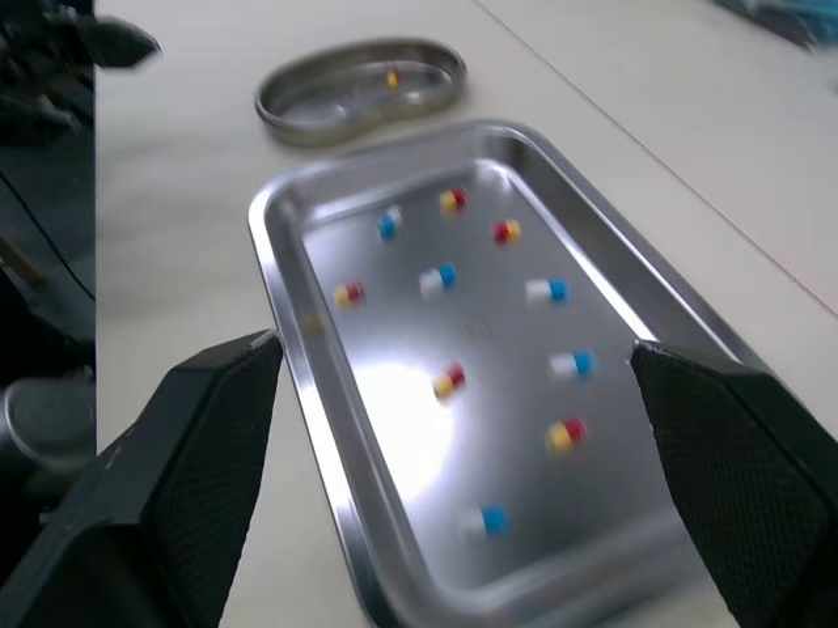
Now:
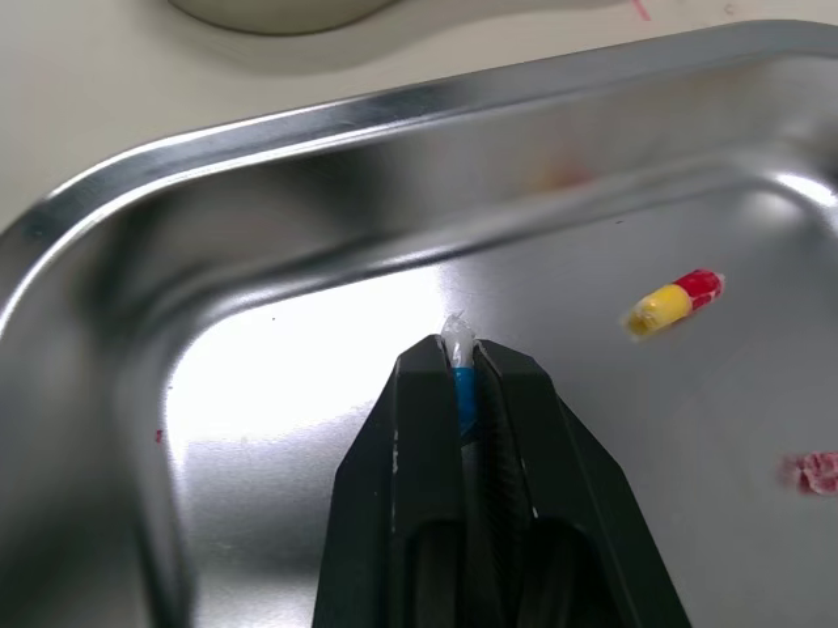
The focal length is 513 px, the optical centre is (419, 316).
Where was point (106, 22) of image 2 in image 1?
[255, 128]
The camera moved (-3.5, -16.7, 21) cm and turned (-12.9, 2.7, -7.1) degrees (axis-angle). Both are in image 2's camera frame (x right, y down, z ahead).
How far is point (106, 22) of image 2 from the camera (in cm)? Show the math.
Match in image 1: (255, 128)
Lens distortion: small
Corrected for the turn = (255, 128) rotated by (12.9, -2.7, 7.1) degrees = (241, -46)
Parallax in x = 241 − 106 = 135 px
Pixels from centre = 241 − 419 = -178 px
Depth = (focal length × move right − pixels from centre × move ahead) ÷ parallax = (513 × (-3.5) − (-178) × 21) ÷ 135 = (-1795.5 − (-3738)) ÷ 135 = 1942.5 ÷ 135 = 14.4 cm
